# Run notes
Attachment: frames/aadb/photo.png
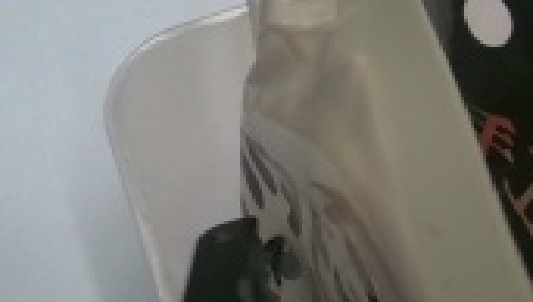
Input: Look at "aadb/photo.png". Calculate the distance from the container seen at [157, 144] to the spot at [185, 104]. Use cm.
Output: 1.3 centimeters.
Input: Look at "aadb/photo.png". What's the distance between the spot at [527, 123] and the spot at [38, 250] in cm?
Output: 19.2 centimeters.
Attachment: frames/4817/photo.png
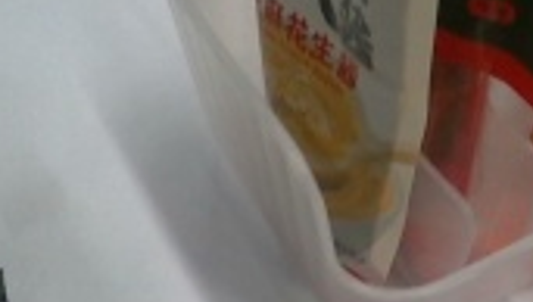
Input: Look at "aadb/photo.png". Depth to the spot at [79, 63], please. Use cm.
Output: 29.6 centimeters.
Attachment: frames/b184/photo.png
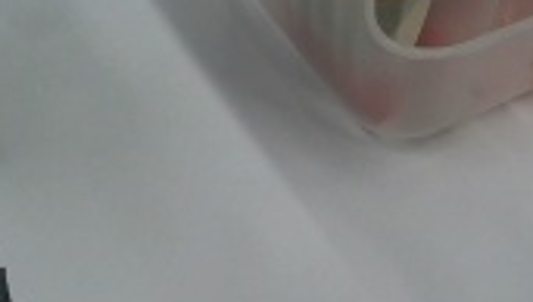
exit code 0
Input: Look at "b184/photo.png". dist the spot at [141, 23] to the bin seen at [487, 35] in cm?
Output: 14.2 centimeters.
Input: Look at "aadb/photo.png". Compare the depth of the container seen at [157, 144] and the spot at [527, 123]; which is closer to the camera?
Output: The spot at [527, 123].
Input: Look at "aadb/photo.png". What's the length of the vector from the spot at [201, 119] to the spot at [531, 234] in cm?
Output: 10.9 centimeters.
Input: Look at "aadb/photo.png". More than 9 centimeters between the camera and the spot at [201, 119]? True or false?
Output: True.
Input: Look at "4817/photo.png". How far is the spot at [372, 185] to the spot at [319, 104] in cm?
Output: 2.5 centimeters.
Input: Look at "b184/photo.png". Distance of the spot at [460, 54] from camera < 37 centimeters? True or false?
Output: True.
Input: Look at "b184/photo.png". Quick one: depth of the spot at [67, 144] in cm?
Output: 24.4 centimeters.
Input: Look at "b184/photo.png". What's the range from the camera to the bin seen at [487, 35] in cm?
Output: 20.1 centimeters.
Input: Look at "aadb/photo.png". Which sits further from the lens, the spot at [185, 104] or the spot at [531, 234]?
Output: The spot at [185, 104].
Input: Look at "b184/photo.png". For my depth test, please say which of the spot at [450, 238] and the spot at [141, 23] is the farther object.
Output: The spot at [141, 23].
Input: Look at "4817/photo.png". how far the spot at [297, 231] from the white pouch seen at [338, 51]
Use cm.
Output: 5.8 centimeters.
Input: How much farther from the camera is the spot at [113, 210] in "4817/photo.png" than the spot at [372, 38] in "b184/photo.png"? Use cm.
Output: 6.5 centimeters.
